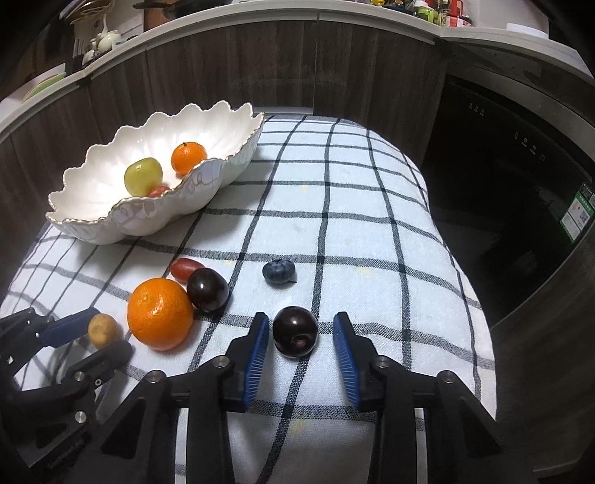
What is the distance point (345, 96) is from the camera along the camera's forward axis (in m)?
0.572

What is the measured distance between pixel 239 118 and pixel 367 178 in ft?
0.602

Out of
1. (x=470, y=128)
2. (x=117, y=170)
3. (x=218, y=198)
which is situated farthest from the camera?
(x=470, y=128)

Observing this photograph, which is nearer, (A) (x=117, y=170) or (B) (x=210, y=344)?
(B) (x=210, y=344)

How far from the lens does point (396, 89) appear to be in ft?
1.710

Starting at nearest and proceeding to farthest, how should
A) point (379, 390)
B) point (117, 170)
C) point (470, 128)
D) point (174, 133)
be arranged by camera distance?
point (379, 390)
point (117, 170)
point (174, 133)
point (470, 128)

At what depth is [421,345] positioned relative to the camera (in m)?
0.115

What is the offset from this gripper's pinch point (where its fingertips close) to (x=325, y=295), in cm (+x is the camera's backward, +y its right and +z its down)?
(-1.8, 1.5, -1.1)

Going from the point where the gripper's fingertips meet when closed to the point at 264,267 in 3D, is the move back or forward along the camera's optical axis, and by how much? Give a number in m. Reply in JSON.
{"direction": "forward", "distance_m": 0.022}

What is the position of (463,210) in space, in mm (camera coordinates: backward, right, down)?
(-661, 584, -166)

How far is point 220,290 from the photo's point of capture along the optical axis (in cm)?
13.1

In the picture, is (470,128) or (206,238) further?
(470,128)

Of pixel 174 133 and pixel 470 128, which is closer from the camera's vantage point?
pixel 174 133

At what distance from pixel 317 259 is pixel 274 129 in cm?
28.6

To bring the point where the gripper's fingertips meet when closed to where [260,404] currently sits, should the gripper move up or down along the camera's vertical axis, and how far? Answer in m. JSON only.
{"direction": "down", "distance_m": 0.043}

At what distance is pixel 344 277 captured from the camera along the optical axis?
0.156m

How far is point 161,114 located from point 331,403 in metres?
0.426

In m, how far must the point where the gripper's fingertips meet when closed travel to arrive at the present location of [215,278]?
0.058

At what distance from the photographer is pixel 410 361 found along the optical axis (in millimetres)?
109

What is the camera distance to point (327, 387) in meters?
0.109

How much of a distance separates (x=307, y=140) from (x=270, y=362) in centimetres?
30.7

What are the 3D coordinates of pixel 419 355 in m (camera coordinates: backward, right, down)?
(-0.110, 0.068, 0.057)

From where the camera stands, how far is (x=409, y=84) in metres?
0.499

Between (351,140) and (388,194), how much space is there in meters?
0.146

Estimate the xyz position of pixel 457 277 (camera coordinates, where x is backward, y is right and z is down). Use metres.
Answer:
(-0.156, 0.129, 0.017)

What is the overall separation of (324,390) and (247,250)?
4.53 inches

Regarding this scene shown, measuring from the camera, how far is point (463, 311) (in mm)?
134
